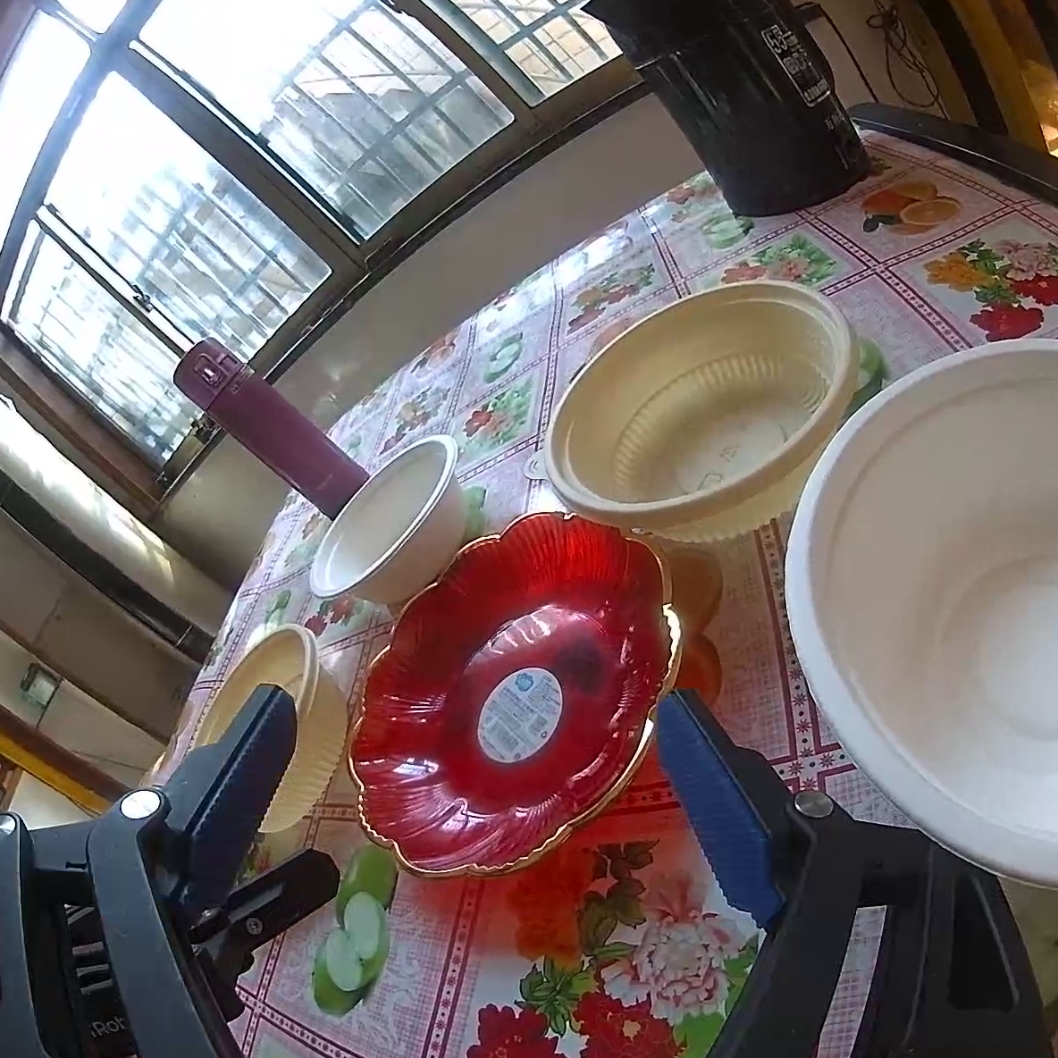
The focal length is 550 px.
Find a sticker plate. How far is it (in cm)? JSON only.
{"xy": [515, 698], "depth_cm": 23.1}
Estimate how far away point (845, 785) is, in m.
0.12
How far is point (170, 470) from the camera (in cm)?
196.7
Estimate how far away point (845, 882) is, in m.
0.05
